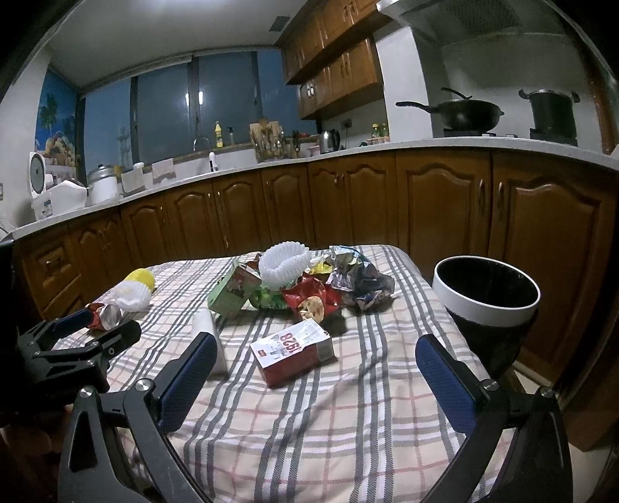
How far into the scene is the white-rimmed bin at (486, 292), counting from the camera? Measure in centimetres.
Approximately 38.3 centimetres.
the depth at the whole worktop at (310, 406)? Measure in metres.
It's roughly 0.199 metres from the lens.
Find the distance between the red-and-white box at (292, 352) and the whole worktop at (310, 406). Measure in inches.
They're about 2.4 inches apart.
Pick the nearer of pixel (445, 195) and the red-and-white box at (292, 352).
The red-and-white box at (292, 352), it seems.
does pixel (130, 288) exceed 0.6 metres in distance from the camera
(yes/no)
no
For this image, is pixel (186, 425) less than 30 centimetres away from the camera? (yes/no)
yes
